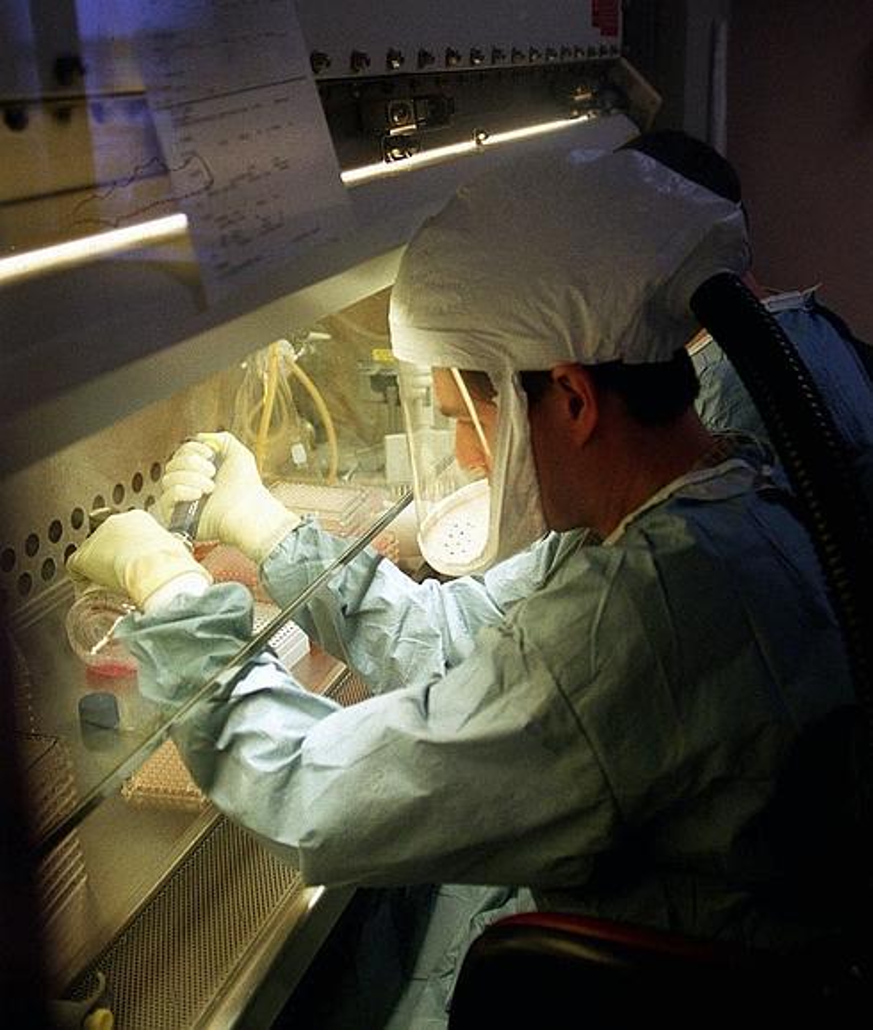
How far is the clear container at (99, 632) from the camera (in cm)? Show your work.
Edge pixels: (100, 588), (100, 675)
Actual size: about 11.3 cm
Size in the image = 675 - 588 = 87 px
Focal length: about 1080 px
Depth = focal length * actual size / size in the image = 1080 * 11.3 / 87 = 140.3 cm
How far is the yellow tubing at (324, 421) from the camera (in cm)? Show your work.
Edge pixels: (295, 359), (336, 480)
Actual size: about 21.2 cm
Size in the image = sqrt((336 - 295)^2 + (480 - 359)^2) = 128 px
Depth = focal length * actual size / size in the image = 1080 * 21.2 / 128 = 178.9 cm
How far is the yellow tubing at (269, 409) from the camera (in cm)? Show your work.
Edge pixels: (275, 342), (261, 472)
Actual size: about 20.5 cm
Size in the image = sqrt((275 - 261)^2 + (472 - 342)^2) = 131 px
Depth = focal length * actual size / size in the image = 1080 * 20.5 / 131 = 169.0 cm
